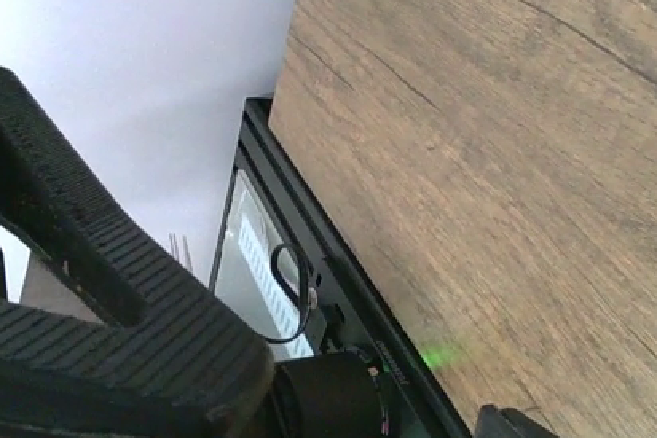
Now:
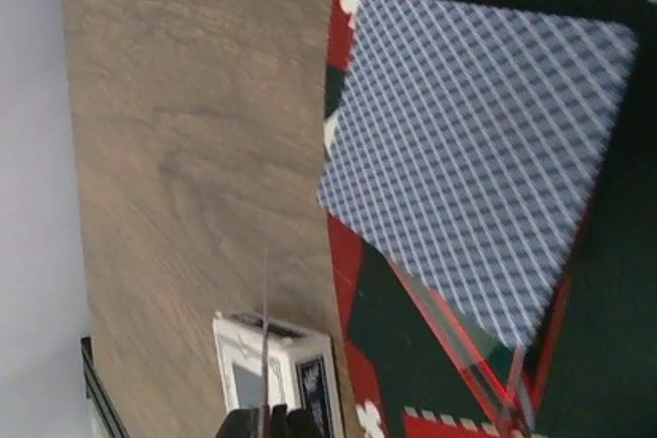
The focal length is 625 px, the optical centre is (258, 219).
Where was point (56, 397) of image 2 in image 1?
[203, 160]
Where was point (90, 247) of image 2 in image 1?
out of view
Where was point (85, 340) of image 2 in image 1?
[253, 99]
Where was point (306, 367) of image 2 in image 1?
out of view
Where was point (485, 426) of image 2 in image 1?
out of view
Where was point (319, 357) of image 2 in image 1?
out of view
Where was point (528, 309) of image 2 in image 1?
out of view
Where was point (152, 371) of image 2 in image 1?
[418, 90]
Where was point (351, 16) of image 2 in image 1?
out of view
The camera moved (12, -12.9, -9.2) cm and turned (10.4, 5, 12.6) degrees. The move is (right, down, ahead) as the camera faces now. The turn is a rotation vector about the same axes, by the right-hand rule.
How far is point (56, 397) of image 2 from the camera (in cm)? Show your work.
Same point in image 1: (203, 160)
Lens distortion: small
Without the rotation = (203, 160) rotated by (-10.4, -5, -12.6) degrees = (148, 293)
Shift in y = 293 − 397 = -104 px
Pixels from centre = 293 − 219 = 74 px
Depth = (focal length × move down − pixels from centre × move ahead) ÷ shift = (625 × (-12.9) − 74 × (-9.2)) ÷ (-104) = (-8062.5 − (-680.8)) ÷ (-104) = -7381.7 ÷ (-104) = 71.0 cm
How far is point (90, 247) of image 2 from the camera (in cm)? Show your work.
Same point in image 1: out of view, so can't triangulate
Depth ≈ 53.7 cm
